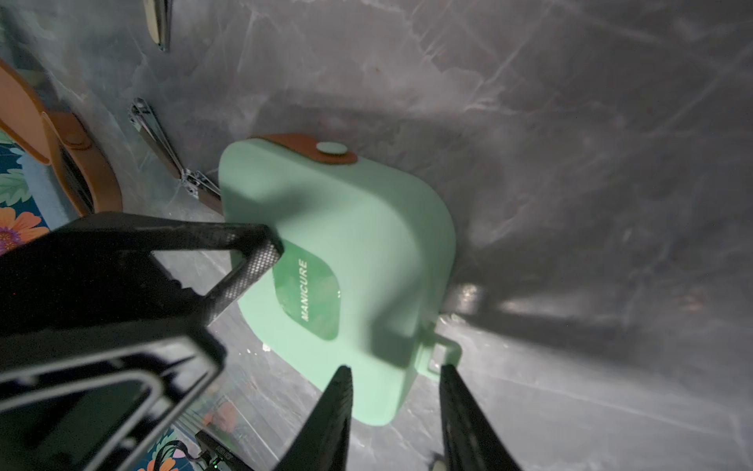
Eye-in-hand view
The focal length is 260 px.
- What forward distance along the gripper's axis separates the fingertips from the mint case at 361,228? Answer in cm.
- 1.1 centimeters
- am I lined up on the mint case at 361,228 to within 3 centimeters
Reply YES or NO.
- NO
